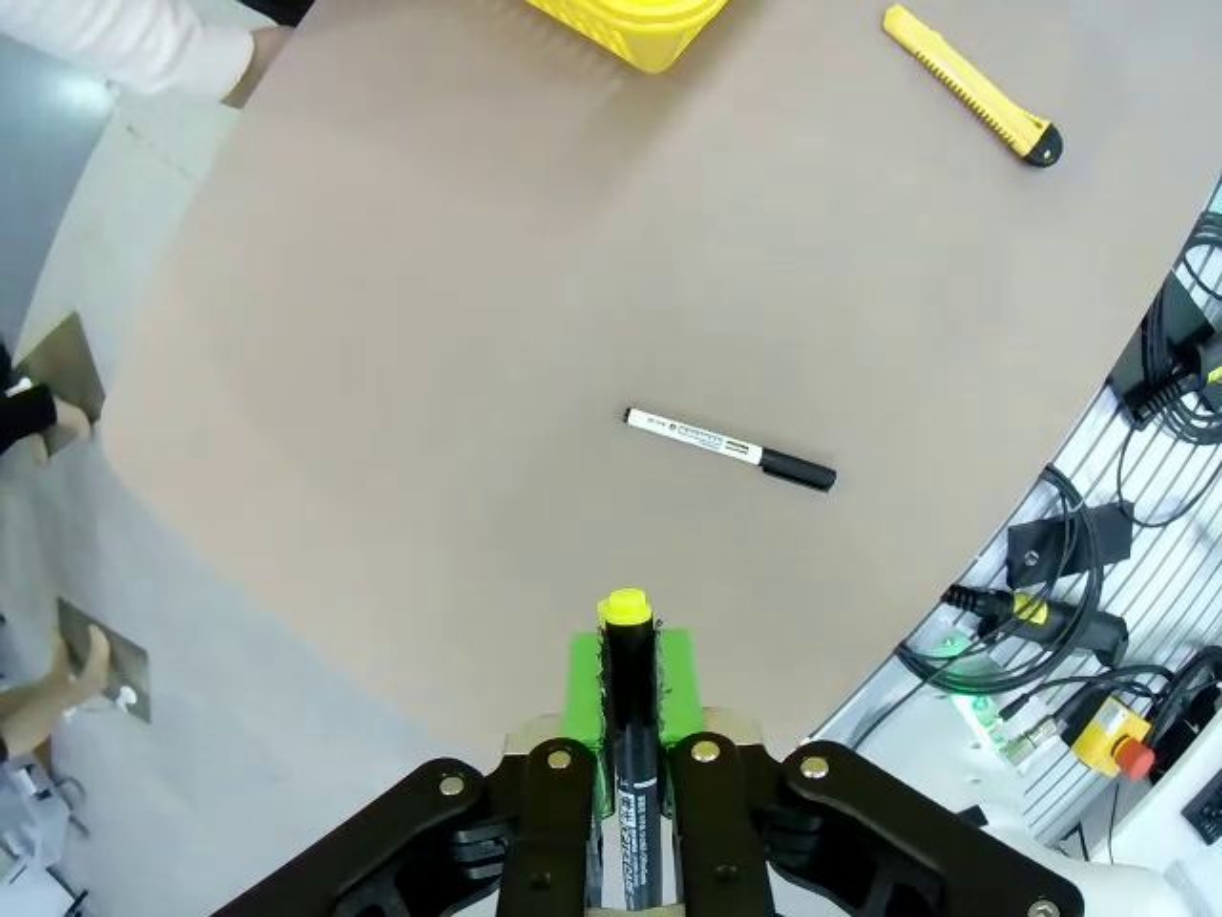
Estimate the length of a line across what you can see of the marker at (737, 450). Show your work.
Physical size ≈ 13.9 cm
Edges: (625, 413), (833, 483)
Apparent size = √((833 - 625)² + (483 - 413)²) = 219 px
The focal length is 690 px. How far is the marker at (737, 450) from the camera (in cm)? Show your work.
Depth = focal length × physical size / apparent size = 690 × 13.9 / 219 = 43.8 cm
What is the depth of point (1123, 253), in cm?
37.1
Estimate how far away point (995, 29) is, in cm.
33.8
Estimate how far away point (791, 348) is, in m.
0.410
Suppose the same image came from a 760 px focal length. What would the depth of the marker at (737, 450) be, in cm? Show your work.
Depth = focal length × physical size / apparent size = 760 × 13.9 / 219 = 48.2 cm
